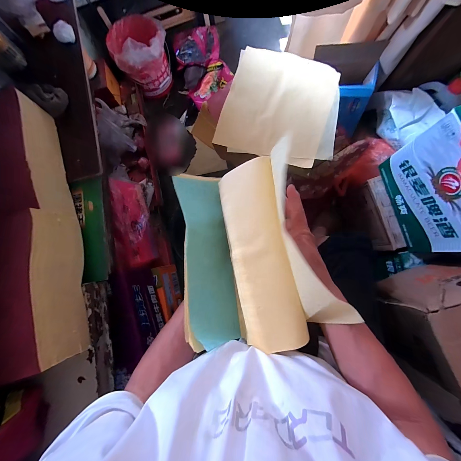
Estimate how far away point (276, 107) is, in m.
0.542
